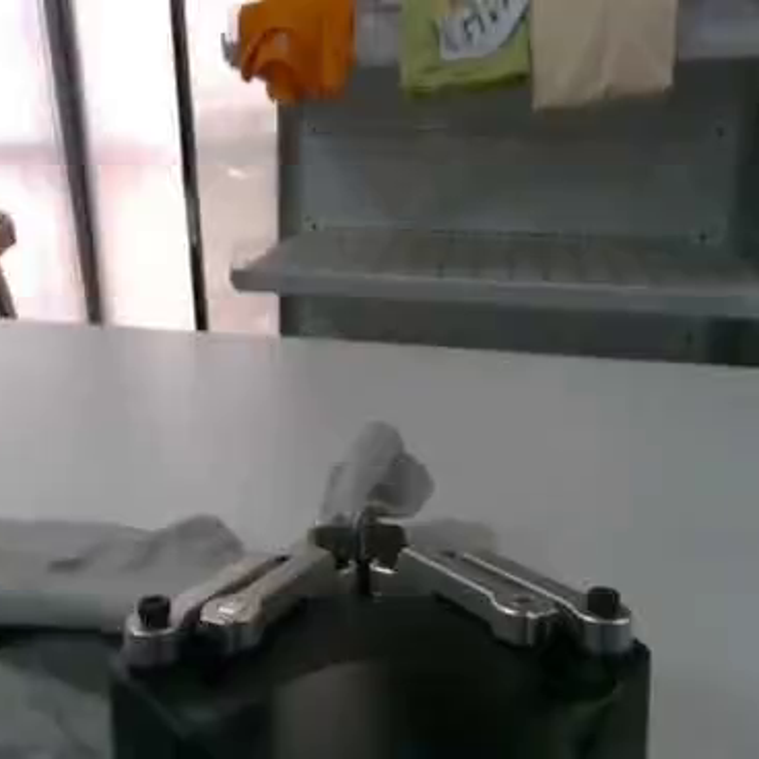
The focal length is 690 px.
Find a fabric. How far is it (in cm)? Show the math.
Location: (605, 40)
Edge pixels: (533, 54), (675, 54)
Span in the image = 675 - 533 = 142 px
Actual span ~ 19.1 cm
Depth = focal length * actual span / span in the image = 690 * 19.1 / 142 = 92.8 cm
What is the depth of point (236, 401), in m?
0.499
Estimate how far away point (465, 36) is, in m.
0.982
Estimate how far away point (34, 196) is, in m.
1.957
